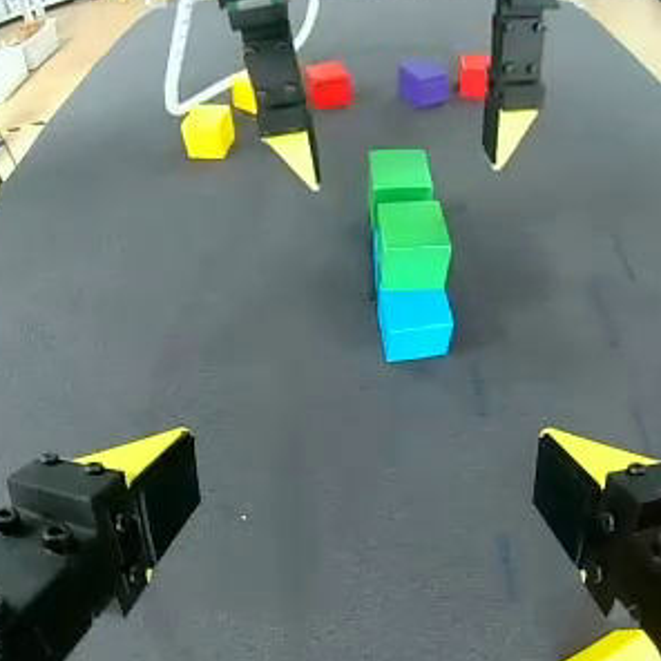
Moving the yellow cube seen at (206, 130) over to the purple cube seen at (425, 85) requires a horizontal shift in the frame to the right.
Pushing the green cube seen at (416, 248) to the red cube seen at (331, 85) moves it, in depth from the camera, farther
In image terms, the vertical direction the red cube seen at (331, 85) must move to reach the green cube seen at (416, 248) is down.
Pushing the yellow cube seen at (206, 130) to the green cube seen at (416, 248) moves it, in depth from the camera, closer
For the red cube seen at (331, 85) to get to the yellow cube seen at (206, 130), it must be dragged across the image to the left.
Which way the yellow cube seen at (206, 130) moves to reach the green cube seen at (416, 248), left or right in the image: right.
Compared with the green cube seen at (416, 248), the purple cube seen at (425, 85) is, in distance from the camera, farther.
